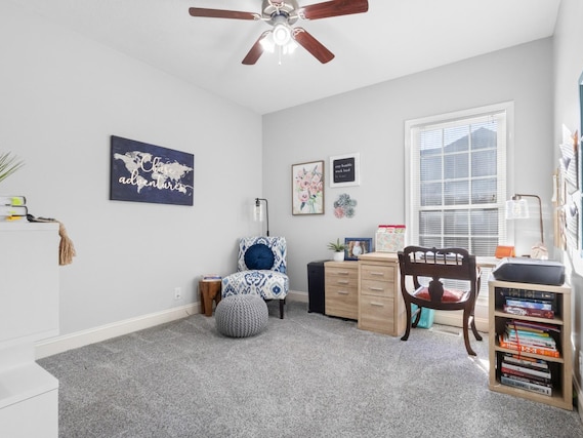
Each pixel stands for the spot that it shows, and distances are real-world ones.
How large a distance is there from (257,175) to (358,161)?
61.1 inches

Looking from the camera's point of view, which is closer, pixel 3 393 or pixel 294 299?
pixel 3 393

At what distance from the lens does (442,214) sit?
11.2ft

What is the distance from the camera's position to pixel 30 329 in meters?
1.07

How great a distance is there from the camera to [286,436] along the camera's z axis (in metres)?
1.57

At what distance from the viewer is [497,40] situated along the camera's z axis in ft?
9.40

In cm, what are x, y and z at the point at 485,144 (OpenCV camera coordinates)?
(197, -76, 317)

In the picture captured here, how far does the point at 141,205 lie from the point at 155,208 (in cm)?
15

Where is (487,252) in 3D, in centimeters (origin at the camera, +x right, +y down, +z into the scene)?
(198, 34, 316)

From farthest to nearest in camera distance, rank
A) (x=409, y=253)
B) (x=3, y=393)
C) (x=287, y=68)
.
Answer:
(x=287, y=68)
(x=409, y=253)
(x=3, y=393)

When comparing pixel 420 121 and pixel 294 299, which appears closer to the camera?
pixel 420 121

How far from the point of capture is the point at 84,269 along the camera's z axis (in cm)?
274

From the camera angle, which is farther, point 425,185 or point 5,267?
point 425,185

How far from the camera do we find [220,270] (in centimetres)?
405

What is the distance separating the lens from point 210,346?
2.73 metres

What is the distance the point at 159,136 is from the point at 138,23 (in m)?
1.08

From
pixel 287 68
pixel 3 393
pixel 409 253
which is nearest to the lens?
pixel 3 393

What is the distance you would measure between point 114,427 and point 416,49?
3718mm

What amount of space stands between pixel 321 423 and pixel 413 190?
8.69 feet

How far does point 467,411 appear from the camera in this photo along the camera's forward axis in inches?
69.6

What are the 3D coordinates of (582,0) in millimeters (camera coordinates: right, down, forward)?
(1640, -1230, 1755)

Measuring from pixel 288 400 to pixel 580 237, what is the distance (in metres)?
1.88

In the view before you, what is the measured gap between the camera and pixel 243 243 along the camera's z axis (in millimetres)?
4150
